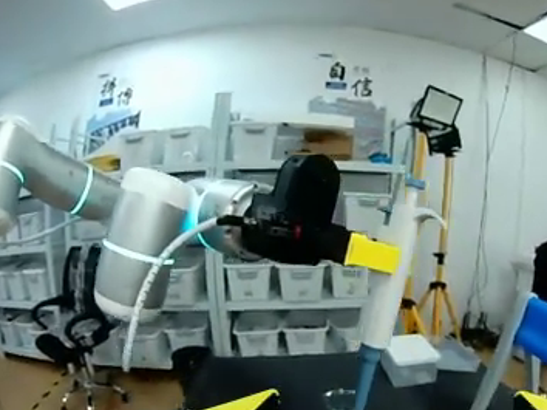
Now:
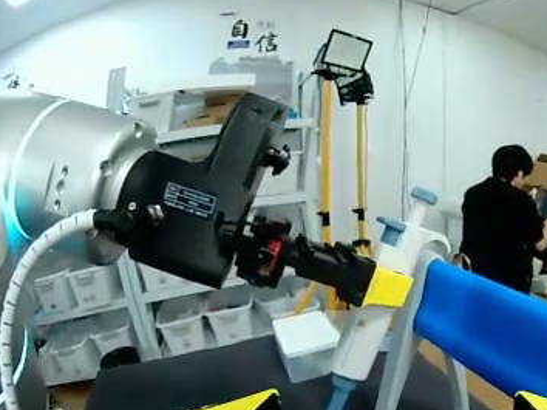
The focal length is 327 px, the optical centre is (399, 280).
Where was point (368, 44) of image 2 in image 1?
[459, 101]
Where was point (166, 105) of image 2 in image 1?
[269, 135]
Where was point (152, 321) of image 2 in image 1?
[229, 327]
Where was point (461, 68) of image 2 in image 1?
[538, 126]
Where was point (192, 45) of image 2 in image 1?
[292, 80]
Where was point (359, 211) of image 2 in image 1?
[439, 255]
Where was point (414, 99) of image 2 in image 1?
[495, 154]
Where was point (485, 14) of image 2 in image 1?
out of view
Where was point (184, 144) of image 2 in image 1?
hidden
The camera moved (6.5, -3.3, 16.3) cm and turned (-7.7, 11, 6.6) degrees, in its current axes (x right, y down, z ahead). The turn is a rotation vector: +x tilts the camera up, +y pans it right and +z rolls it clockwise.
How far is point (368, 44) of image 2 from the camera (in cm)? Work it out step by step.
In image 1: (459, 101)
Lens distortion: too large to triangulate
Depth ~ 142.3 cm
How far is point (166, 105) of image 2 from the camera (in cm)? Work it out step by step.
In image 1: (269, 135)
Lens distortion: too large to triangulate
Depth ~ 117.6 cm
